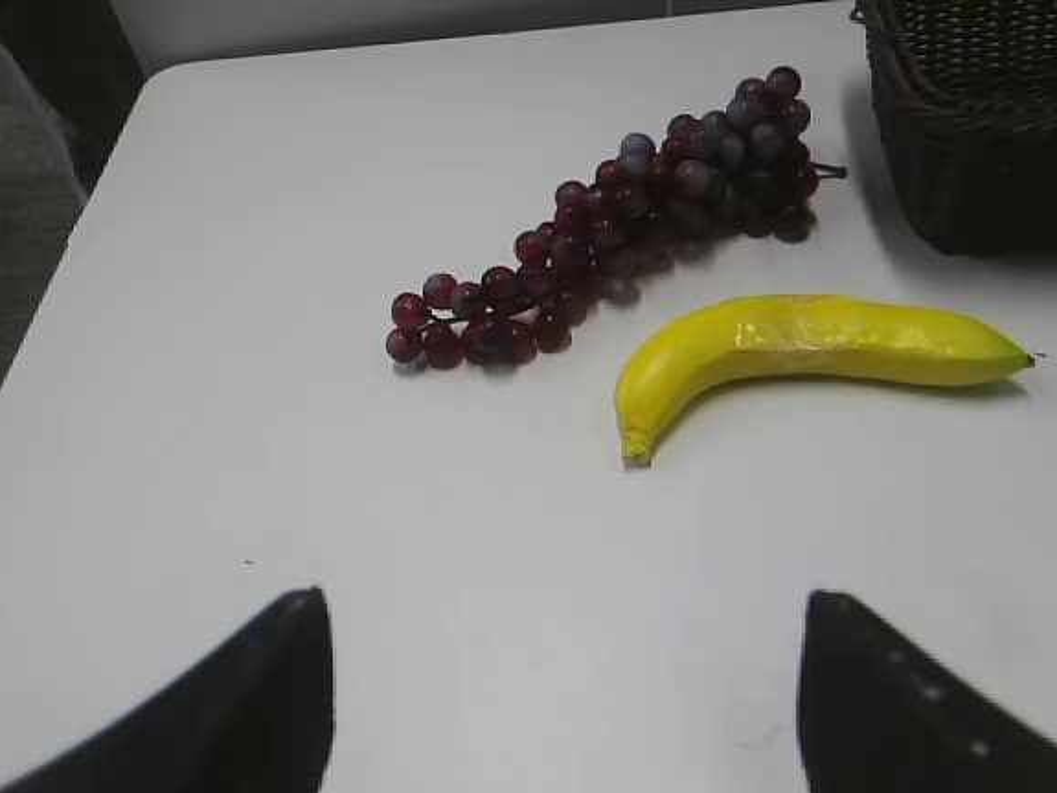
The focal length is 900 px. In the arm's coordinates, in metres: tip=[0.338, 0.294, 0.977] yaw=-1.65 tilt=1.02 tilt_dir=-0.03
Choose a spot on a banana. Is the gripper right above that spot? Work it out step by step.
Banana: pixel (809, 356)
Where the gripper would land: below the image
Gap right in the image ≈ 0.099 m
Gap up in the image ≈ 0.219 m
Image right, in the arm's axes = (cos(yaw), sin(yaw)) = (cos(-1.65), sin(-1.65)) = (-0.079, -0.997)
Image up, in the arm's axes = (-sin(yaw), cos(yaw)) = (0.997, -0.079)
Move = gap right × image right + gap up × image up = 0.099 × (-0.079, -0.997) + 0.219 × (0.997, -0.079) = (0.211, -0.116) m
New position = tip + move = (0.338, 0.294) + (0.211, -0.116) = (0.549, 0.178) m
Length of the move = √(0.211² + (-0.116)²) = 0.241 m
Lined up (within 0.02 m)? 0.241 ≥ 0.02, so no
